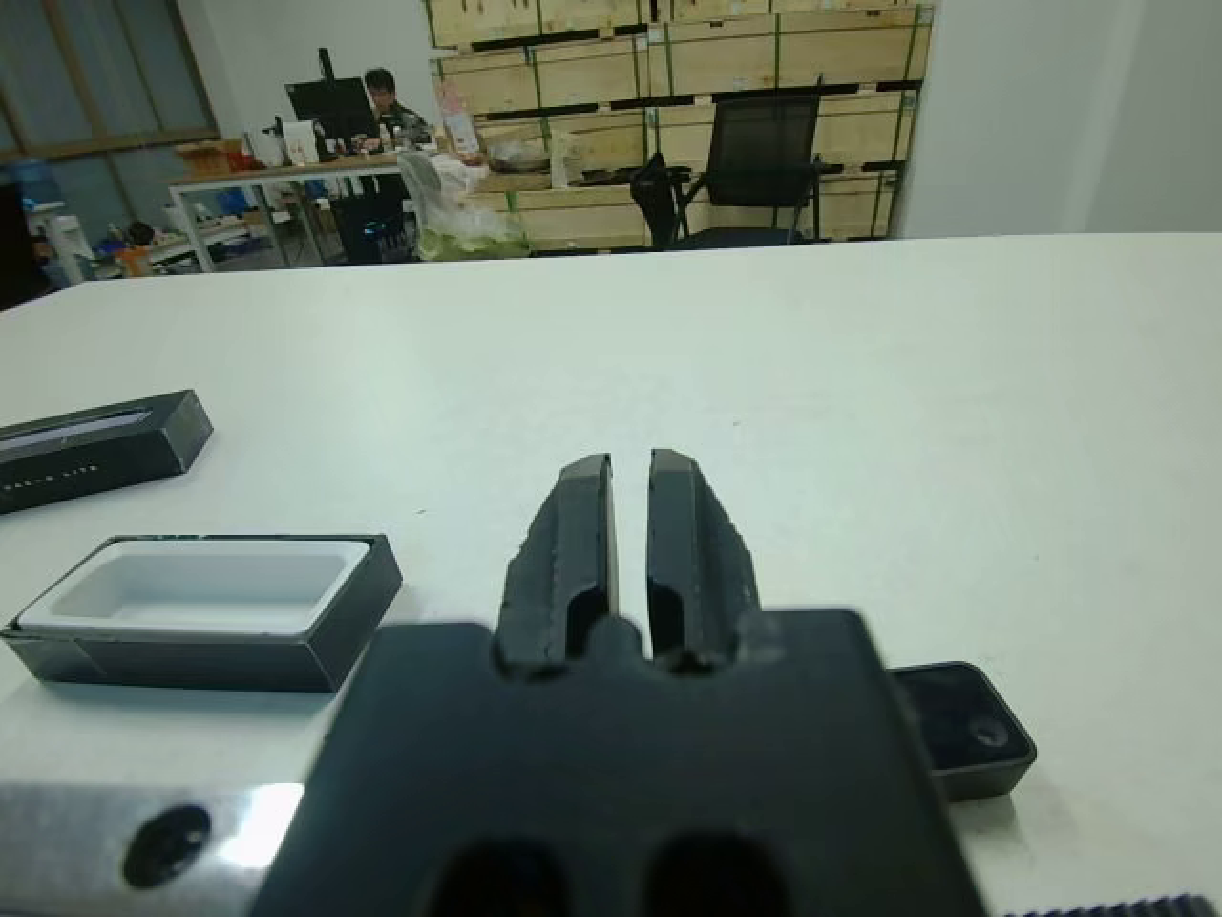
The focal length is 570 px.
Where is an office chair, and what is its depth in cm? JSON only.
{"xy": [758, 161], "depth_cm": 211.7}
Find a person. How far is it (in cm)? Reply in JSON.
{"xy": [384, 92], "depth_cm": 346.3}
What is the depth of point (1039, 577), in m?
0.186
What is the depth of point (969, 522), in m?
0.212
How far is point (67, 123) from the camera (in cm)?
331.6
